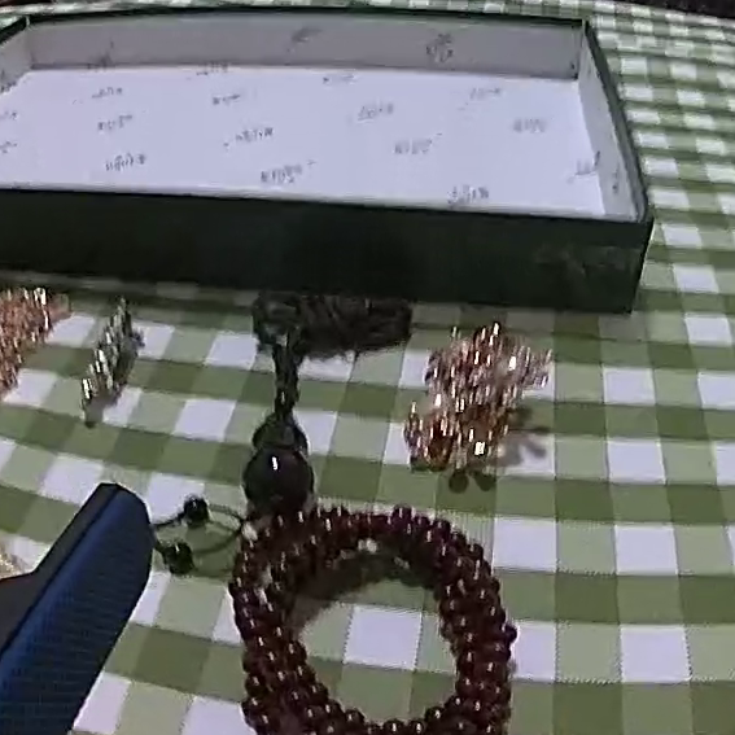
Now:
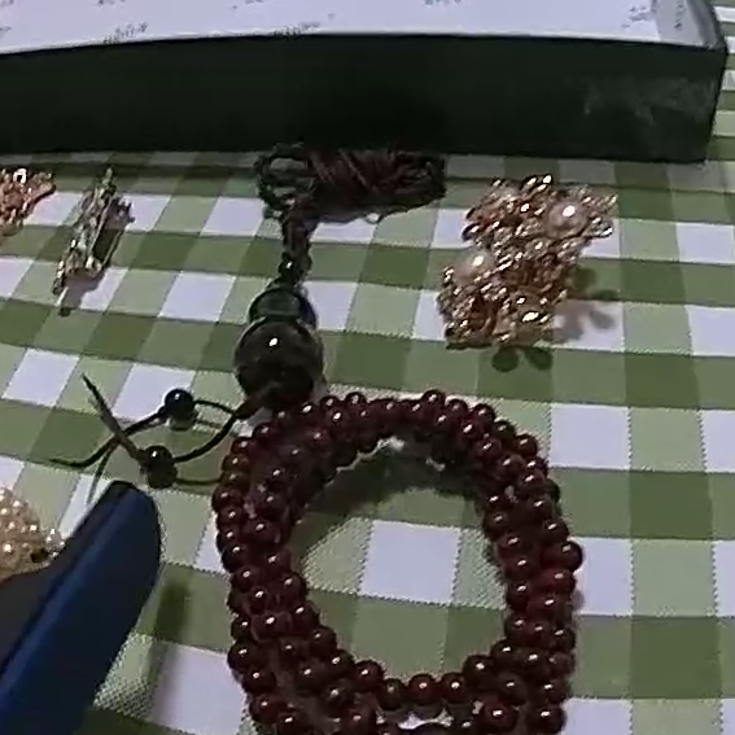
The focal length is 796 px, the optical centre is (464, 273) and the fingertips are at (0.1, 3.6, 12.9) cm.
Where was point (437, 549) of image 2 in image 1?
[404, 627]
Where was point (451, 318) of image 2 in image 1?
[415, 446]
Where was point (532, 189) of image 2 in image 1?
[482, 341]
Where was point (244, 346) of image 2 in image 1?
[251, 466]
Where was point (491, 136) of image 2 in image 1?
[451, 286]
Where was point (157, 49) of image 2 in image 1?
[163, 201]
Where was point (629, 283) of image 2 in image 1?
[560, 420]
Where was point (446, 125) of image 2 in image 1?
[413, 278]
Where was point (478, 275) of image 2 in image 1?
[438, 413]
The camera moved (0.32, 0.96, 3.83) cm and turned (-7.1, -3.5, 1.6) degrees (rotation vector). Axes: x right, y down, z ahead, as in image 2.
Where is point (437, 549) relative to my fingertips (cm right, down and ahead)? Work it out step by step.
Match in image 1: (404, 627)
Lens distortion: too large to triangulate
Depth: about 12.2 cm
Right of the camera: about -0.4 cm
Down from the camera: about 4.4 cm
From the fingertips = (right, down, depth) - fingertips = (-0.4, 4.4, 12.2) - (0.1, 3.6, 12.9) = (-0.5, 0.8, -0.7) cm
Would closing now pinch that exact spot? yes
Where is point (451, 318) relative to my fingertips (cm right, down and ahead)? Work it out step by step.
Match in image 1: (415, 446)
Lens distortion: too large to triangulate
Depth: about 15.6 cm
Right of the camera = (x - centre x) * depth / focal length = (451 - 464) * 15.6 / 796 = -0.3 cm
Down from the camera = (y - centre y) * depth / focal length = (318 - 273) * 15.6 / 796 = 0.9 cm
From the fingertips = (right, down, depth) - fingertips = (-0.3, 0.9, 15.6) - (0.1, 3.6, 12.9) = (-0.4, -2.7, 2.7) cm
Would closing now pinch that exact spot? no
